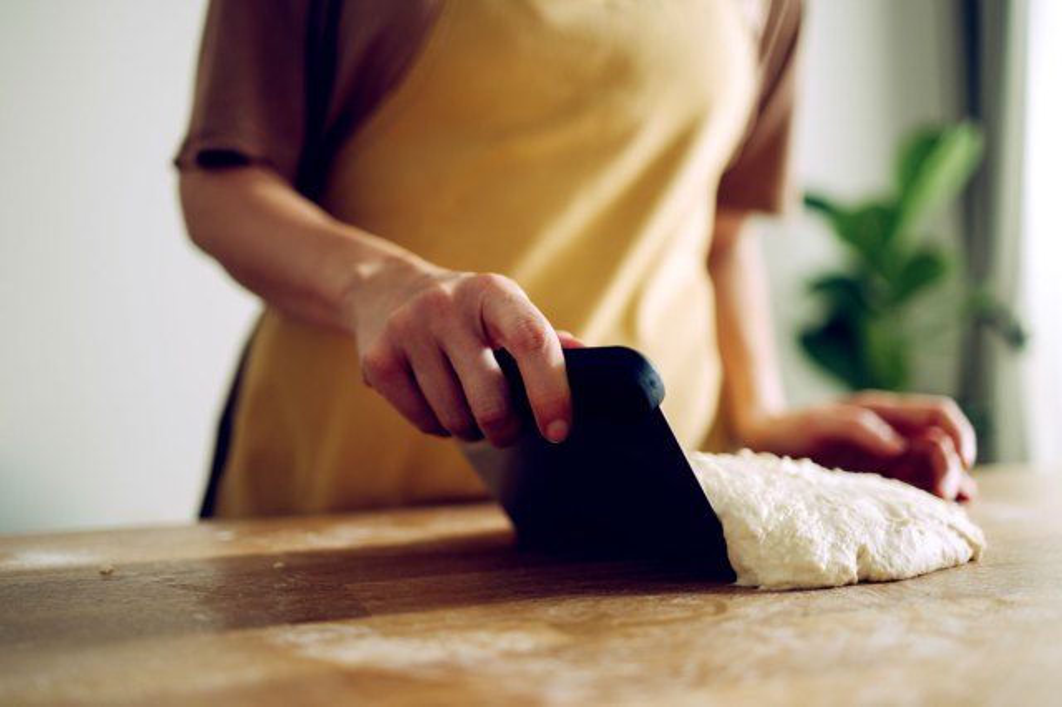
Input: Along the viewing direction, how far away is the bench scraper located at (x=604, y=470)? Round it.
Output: about 32 in
